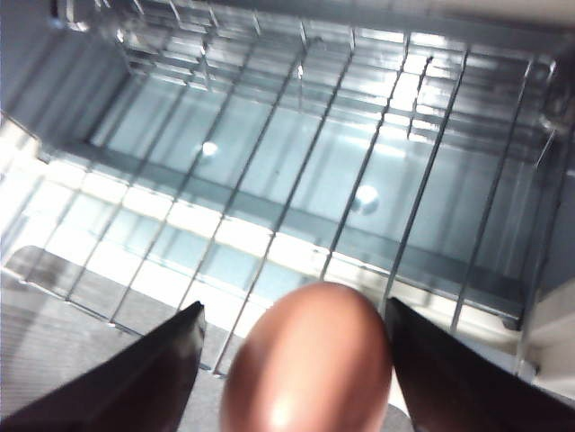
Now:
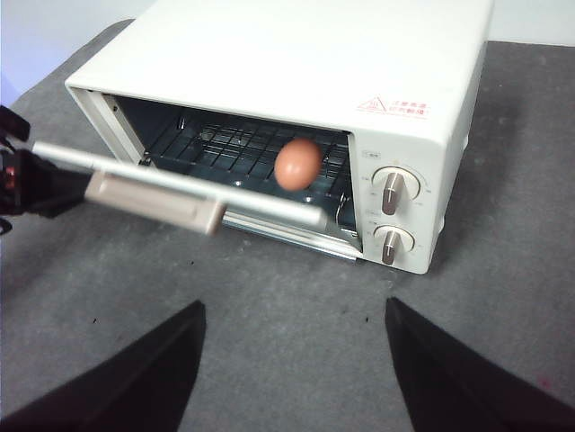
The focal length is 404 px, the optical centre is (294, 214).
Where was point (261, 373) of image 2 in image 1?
out of view
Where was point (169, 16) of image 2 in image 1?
out of view
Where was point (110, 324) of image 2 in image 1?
out of view
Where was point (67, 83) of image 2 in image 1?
out of view
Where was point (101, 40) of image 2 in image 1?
out of view
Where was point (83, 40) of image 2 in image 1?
out of view
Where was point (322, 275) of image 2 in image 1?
hidden
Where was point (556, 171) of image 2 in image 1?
out of view
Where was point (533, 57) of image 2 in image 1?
out of view
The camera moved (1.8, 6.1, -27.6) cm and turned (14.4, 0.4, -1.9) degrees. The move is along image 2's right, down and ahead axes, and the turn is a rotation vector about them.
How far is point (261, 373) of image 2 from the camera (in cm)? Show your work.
Same point in image 1: out of view, so can't triangulate
Depth by eye ≈ 39.0 cm
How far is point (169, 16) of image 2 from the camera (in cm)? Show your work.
Same point in image 1: out of view, so can't triangulate
Depth by eye ≈ 43.5 cm
